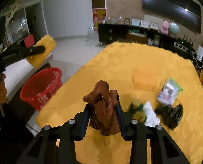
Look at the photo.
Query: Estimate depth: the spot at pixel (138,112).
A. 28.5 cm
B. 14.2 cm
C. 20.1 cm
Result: B
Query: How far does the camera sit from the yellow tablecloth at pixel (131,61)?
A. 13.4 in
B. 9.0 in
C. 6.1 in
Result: A
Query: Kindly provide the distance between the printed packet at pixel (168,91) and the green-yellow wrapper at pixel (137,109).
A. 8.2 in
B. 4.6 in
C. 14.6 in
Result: B
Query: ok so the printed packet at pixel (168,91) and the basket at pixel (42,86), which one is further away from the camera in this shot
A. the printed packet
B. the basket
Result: B
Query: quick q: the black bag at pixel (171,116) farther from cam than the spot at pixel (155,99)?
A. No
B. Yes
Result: A
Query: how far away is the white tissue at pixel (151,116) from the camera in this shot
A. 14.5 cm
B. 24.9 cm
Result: A
